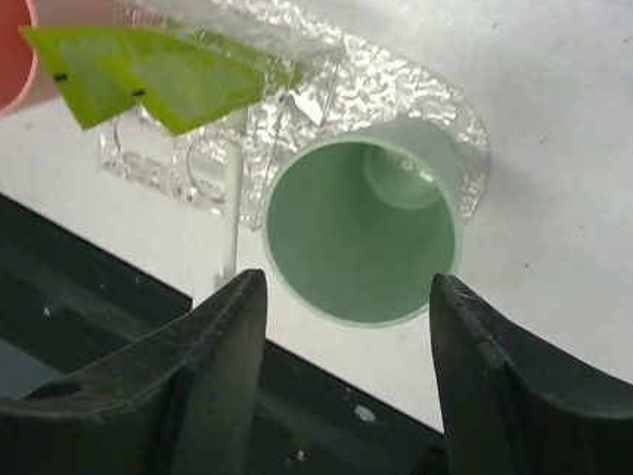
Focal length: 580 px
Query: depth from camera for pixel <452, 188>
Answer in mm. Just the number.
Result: 241
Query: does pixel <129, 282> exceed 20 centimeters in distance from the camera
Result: yep
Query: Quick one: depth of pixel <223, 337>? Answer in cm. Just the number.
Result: 10.2
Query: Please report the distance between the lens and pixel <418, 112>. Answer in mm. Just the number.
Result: 348
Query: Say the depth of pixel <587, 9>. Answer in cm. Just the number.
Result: 30.0
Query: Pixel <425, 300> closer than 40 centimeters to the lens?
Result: yep
